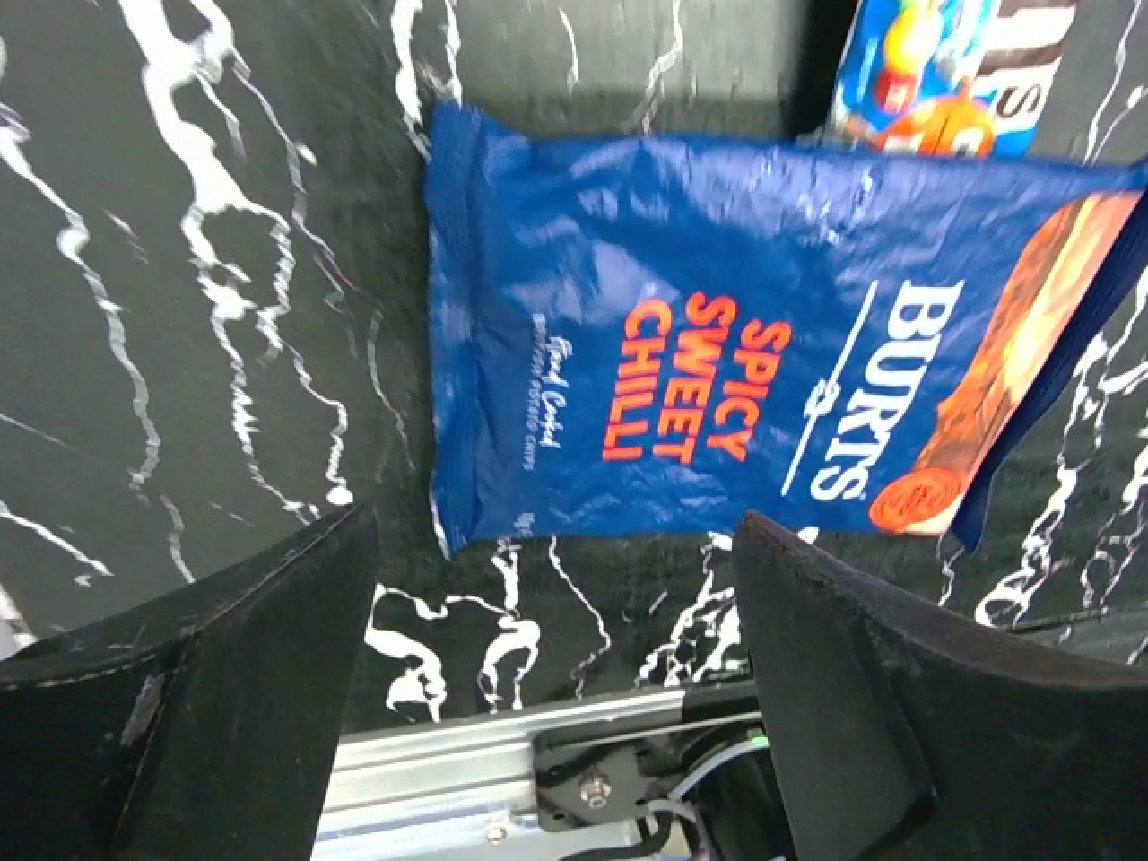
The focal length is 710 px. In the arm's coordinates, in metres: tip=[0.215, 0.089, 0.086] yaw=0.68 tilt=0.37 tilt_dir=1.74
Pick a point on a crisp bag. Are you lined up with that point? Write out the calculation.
Crisp bag: pixel (691, 330)
Spot straight below the gripper: (518, 400)
Gap right in the image ≈ 0.046 m
Gap up in the image ≈ 0.020 m
Image right, in the arm's axes = (cos(yaw), sin(yaw)) = (cos(0.68), sin(0.68)) = (0.778, 0.629)
Image up, in the arm's axes = (-sin(yaw), cos(yaw)) = (-0.629, 0.778)
Move = gap right × image right + gap up × image up = 0.046 × (0.778, 0.629) + 0.020 × (-0.629, 0.778) = (0.023, 0.044) m
Goal = tip + move = (0.215, 0.089) + (0.023, 0.044) = (0.238, 0.133) m
Length of the move = √(0.023² + 0.044²) = 0.050 m
Lined up (within 0.02 m)? 0.050 ≥ 0.02, so no
